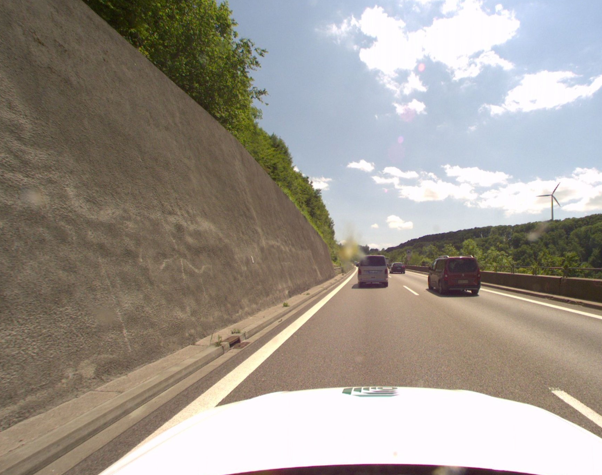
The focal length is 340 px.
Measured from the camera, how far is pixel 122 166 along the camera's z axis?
6.20 meters

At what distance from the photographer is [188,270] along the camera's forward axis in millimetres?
6989

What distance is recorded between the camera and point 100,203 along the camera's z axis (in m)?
5.43

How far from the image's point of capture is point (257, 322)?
8.09 metres

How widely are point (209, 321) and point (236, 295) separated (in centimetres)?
169

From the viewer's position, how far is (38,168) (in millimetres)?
4652

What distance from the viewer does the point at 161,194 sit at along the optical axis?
7.06 m

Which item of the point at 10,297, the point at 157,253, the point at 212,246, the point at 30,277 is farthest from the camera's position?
the point at 212,246

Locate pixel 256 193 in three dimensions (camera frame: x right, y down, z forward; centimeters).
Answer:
(-153, -158, 1324)

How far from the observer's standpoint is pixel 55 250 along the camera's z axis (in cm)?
443

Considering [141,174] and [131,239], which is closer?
[131,239]

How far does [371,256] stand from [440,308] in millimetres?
9141

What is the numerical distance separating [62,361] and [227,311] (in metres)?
4.05

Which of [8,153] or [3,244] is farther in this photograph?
[8,153]

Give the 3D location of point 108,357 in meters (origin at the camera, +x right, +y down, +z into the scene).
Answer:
(-2.25, 1.44, 4.51)

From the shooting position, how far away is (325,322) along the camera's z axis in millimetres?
8396

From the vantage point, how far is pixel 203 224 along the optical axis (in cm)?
824

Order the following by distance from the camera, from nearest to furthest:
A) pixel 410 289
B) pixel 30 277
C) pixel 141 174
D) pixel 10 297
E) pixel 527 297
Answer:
pixel 10 297
pixel 30 277
pixel 141 174
pixel 527 297
pixel 410 289

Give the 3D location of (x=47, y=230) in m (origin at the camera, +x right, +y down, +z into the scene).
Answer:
(-2.78, -0.06, 4.46)

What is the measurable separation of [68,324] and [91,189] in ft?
6.42

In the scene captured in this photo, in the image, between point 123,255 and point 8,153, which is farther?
point 123,255

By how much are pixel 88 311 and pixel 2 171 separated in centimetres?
167

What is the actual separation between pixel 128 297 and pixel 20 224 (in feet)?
5.01
